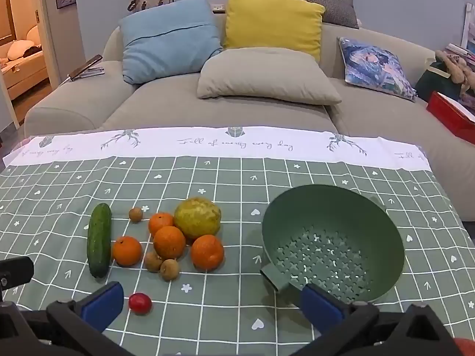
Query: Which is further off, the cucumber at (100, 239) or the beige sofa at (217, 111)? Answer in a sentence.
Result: Comparing how far the cucumber at (100, 239) and the beige sofa at (217, 111) are from the camera, the farther is the beige sofa.
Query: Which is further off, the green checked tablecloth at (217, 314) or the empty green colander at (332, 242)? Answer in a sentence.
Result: Comparing how far the green checked tablecloth at (217, 314) and the empty green colander at (332, 242) are from the camera, the farther is the empty green colander.
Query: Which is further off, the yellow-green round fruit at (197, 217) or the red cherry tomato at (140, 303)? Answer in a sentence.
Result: Comparing how far the yellow-green round fruit at (197, 217) and the red cherry tomato at (140, 303) are from the camera, the farther is the yellow-green round fruit.
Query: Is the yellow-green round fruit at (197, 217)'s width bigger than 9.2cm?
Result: Nope
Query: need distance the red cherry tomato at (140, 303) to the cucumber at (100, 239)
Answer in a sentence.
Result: distance from the red cherry tomato at (140, 303) to the cucumber at (100, 239) is roughly 12.3cm
